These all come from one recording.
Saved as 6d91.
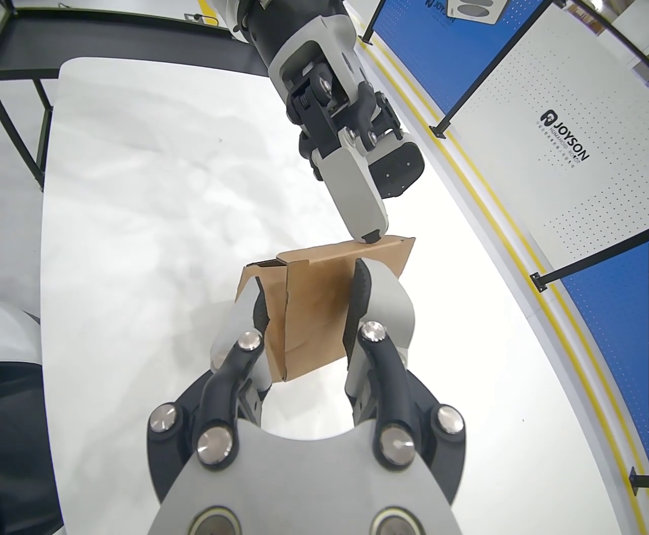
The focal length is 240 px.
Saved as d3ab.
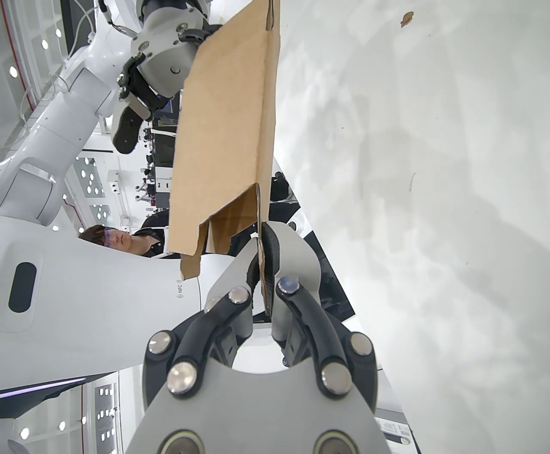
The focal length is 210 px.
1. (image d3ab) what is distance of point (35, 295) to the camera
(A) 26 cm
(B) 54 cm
A
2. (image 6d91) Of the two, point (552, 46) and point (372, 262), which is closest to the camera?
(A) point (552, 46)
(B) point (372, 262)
B
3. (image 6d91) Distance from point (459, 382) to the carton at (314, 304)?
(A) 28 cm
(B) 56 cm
A
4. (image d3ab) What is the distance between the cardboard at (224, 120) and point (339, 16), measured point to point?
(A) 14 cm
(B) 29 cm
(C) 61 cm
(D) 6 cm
B
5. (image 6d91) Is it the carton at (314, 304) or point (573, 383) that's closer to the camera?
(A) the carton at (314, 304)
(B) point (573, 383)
A
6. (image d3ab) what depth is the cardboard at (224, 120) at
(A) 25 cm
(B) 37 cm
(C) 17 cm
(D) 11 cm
D
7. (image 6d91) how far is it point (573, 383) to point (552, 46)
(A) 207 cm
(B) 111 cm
A
